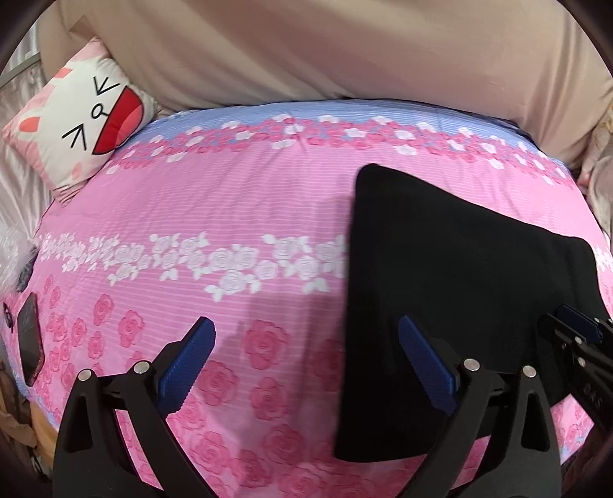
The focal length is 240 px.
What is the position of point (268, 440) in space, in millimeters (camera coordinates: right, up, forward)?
(-25, -131, 122)

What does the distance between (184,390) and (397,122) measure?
488 millimetres

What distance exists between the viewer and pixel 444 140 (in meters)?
0.348

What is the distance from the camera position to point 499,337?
114mm

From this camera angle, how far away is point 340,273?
0.202m

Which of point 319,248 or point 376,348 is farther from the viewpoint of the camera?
point 319,248

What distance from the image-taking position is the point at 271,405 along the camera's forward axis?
13.8 cm

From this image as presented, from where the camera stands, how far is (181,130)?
0.427m

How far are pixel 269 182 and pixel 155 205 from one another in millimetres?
164

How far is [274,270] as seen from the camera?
8.15 inches

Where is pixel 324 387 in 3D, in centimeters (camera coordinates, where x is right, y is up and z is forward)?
(1.4, -9.7, 14.5)

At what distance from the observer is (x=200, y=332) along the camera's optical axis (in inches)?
3.77

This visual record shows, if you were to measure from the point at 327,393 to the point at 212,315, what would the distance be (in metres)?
0.111

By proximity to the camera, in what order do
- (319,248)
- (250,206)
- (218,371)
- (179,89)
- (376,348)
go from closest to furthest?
1. (376,348)
2. (218,371)
3. (319,248)
4. (250,206)
5. (179,89)

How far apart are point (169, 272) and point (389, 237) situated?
0.206 meters

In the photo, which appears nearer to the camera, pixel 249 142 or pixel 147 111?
pixel 249 142

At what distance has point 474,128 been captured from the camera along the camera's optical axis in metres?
0.373

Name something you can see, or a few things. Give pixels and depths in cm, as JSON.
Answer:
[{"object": "pink rose-print bedsheet", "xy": [230, 215], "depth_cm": 25.1}]
